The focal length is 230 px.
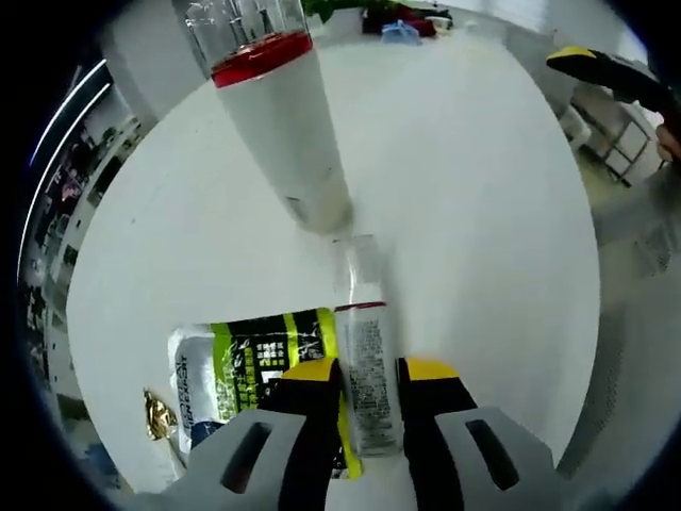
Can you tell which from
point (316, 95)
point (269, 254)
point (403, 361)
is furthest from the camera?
point (269, 254)

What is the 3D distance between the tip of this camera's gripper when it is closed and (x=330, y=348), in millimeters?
17

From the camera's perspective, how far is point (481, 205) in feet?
0.523

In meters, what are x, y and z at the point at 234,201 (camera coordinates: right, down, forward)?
(-0.123, -0.058, 0.185)

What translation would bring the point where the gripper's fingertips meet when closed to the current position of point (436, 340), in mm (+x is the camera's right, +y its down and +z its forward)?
(47, -3, 2)

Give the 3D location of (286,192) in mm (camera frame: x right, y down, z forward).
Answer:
(-43, -39, 117)

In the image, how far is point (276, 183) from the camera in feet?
0.367

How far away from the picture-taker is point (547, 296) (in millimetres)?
126

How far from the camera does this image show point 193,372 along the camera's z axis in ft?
0.403

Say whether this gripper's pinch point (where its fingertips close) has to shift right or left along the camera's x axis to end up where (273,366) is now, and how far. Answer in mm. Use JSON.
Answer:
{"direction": "left", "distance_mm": 54}

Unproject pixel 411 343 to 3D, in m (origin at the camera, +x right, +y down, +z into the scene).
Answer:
(0.029, 0.049, 0.127)

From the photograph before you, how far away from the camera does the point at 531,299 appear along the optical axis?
0.418ft

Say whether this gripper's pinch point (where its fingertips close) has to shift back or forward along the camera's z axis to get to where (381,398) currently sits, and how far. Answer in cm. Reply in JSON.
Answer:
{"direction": "back", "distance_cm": 3.0}

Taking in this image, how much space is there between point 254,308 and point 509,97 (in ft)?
1.489

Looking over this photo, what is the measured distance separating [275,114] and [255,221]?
0.118m

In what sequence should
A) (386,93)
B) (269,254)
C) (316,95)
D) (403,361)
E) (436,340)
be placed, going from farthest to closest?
(386,93) → (269,254) → (436,340) → (403,361) → (316,95)

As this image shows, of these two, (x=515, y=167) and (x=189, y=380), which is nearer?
(x=189, y=380)

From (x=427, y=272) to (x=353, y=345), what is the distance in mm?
70

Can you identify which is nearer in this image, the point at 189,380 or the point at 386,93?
the point at 189,380

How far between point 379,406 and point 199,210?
0.240 meters

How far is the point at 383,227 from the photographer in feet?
0.521

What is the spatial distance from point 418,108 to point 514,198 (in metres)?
0.158

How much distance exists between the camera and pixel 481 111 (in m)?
0.216

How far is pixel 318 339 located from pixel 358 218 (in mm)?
88

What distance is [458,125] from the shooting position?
0.665 ft

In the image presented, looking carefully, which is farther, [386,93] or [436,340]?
[386,93]

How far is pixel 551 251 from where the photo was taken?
0.138 meters
